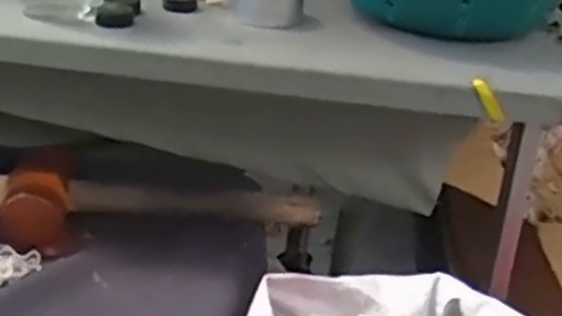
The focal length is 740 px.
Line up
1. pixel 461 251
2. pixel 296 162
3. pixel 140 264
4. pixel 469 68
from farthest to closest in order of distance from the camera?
pixel 461 251 → pixel 296 162 → pixel 140 264 → pixel 469 68

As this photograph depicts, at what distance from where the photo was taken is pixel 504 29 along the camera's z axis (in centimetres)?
64.7

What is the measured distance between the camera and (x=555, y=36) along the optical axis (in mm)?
710

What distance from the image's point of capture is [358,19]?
2.309 ft

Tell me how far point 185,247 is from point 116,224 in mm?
69

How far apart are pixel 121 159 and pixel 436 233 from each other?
2.153 feet

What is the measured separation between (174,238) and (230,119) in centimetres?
13.5

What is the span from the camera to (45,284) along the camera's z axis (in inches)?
23.69

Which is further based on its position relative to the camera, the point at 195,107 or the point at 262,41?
the point at 195,107

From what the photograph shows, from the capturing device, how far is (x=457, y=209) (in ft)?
3.985

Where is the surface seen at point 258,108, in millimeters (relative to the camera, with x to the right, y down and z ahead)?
(-23, -49, 739)

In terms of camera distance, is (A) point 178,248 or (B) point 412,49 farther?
(A) point 178,248

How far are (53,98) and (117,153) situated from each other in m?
0.091

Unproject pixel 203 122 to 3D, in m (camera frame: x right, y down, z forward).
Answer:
(-0.080, -0.037, 0.766)

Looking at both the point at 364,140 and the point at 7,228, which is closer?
the point at 7,228

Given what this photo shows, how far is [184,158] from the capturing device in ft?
2.583

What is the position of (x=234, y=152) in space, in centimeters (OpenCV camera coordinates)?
(-4.9, -0.6, 77.6)

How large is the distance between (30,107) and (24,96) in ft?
0.045

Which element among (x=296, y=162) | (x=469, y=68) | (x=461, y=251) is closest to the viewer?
(x=469, y=68)

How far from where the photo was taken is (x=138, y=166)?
32.49 inches

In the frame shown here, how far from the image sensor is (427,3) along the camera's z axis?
64.1 centimetres

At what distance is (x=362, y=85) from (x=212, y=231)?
23.1cm

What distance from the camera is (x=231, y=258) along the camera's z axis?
717 millimetres
